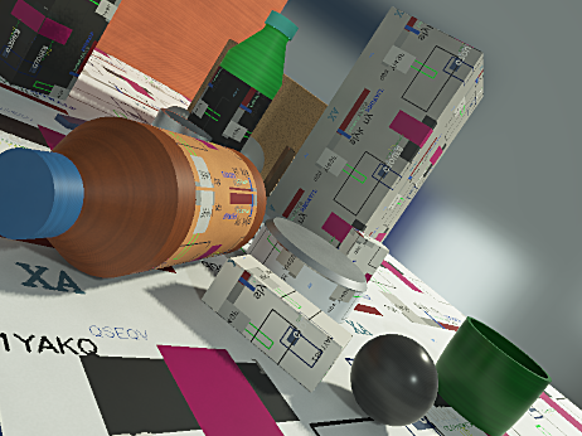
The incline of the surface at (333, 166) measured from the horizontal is 90 deg.
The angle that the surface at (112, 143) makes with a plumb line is 55 deg.
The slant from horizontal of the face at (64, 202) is 67 deg.
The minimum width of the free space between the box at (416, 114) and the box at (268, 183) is 1.2 centimeters.
